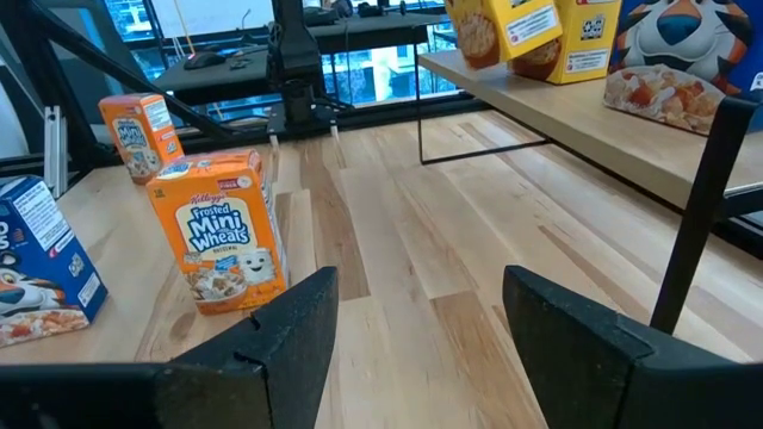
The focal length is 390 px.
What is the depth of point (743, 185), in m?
0.141
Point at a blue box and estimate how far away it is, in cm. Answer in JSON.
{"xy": [35, 268], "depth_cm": 28.2}
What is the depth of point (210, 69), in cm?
109.6
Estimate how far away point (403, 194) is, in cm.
47.8
